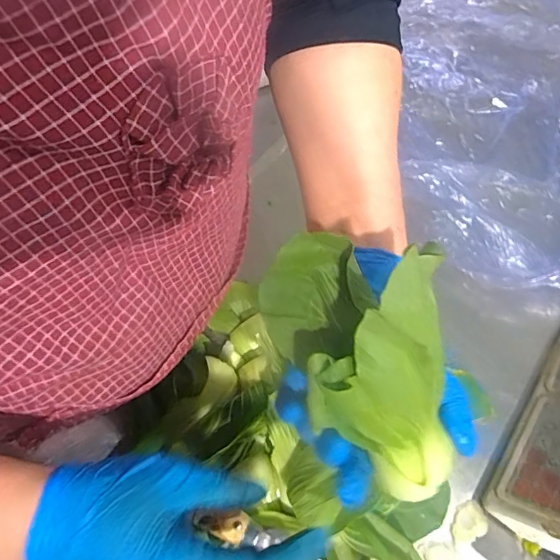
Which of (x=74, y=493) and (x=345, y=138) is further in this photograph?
(x=345, y=138)

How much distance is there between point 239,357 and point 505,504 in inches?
10.70

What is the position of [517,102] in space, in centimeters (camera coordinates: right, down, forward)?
(35.9, -26.8, 70.9)

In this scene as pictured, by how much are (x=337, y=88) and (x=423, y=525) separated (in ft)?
1.192

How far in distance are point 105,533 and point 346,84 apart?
0.971 feet

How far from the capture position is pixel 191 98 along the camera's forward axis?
0.196m

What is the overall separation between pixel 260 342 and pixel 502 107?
513 mm

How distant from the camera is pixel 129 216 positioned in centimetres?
22.0

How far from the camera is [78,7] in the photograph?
0.148 metres

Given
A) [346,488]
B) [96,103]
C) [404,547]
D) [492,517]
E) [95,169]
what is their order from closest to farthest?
[96,103] < [95,169] < [346,488] < [404,547] < [492,517]

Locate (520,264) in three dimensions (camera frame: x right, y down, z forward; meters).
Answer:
(0.276, -0.018, 0.552)

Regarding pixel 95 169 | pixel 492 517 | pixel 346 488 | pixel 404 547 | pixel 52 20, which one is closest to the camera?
pixel 52 20

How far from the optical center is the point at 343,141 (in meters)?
0.315

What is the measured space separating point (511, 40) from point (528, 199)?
339 millimetres

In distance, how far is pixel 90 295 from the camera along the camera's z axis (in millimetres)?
249

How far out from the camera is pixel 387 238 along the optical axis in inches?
12.40

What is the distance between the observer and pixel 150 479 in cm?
27.0

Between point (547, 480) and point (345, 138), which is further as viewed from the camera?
point (547, 480)

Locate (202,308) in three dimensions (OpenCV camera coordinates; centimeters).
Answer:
(-5.8, 2.0, 36.2)

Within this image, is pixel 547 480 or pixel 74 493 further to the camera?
pixel 547 480

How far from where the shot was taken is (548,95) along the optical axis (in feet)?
2.339

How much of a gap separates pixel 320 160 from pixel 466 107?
496 mm

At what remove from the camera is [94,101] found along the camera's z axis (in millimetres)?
171
